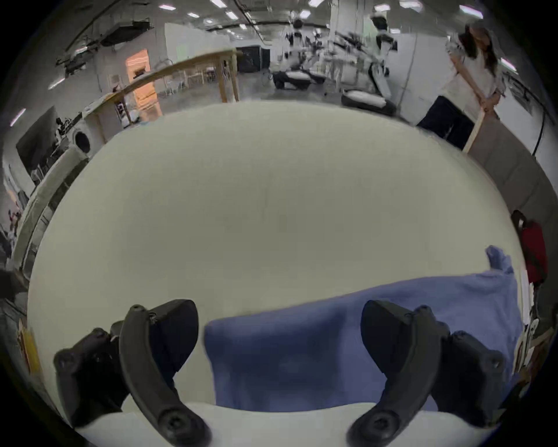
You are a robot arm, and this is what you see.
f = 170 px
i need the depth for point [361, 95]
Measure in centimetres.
It's about 142.1 centimetres away.

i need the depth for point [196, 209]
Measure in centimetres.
It's about 19.5 centimetres away.

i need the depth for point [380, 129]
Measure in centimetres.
It's about 39.9 centimetres away.

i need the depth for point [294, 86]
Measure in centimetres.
It's about 238.0 centimetres away.

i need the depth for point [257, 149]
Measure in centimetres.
It's about 28.1 centimetres away.

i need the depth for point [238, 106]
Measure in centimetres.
It's about 47.7 centimetres away.

